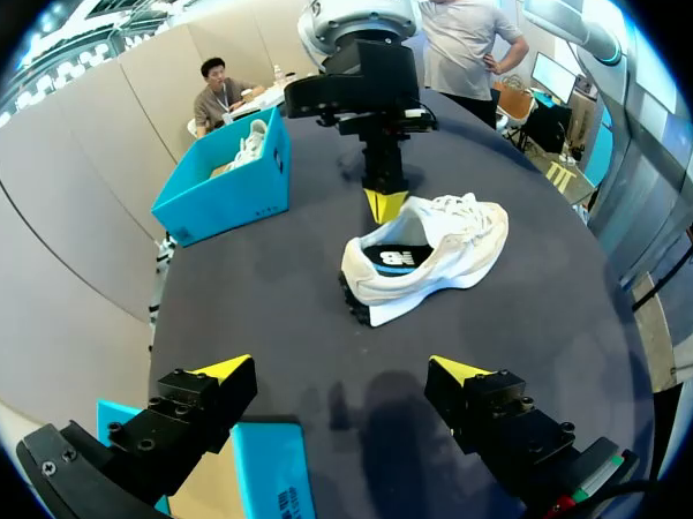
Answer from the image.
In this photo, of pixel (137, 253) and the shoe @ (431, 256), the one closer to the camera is the shoe @ (431, 256).
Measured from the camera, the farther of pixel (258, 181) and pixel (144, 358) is pixel (144, 358).
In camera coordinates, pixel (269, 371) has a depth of 314 mm.
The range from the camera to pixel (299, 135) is 738 mm.
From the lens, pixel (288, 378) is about 304 mm away.
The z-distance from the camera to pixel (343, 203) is 487 mm.
